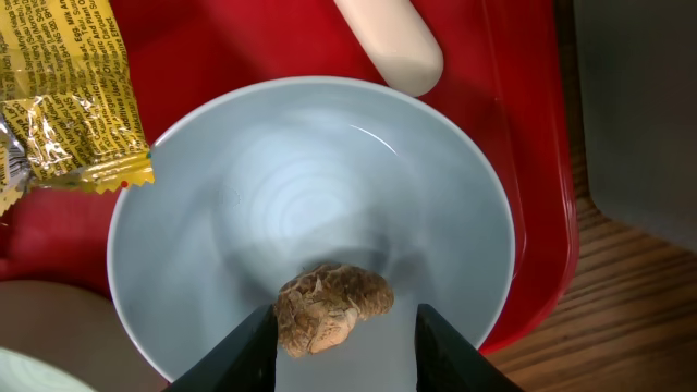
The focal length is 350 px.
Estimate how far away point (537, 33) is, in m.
0.119
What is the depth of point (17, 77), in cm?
8.1
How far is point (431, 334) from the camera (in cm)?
7.7
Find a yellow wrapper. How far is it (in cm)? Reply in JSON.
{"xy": [69, 109], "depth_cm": 8.0}
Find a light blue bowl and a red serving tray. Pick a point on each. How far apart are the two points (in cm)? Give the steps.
Light blue bowl: at (316, 170), depth ~ 14.1 cm
Red serving tray: at (209, 47), depth ~ 12.3 cm
Offset in the image plane ~ 5.5 cm
Depth offset = 14.1 - 12.3 = 1.8 cm
Total distance = sqrt(offset in the image plane**2 + depth offset**2) = sqrt(5.5**2 + 1.8**2) = 5.8 cm
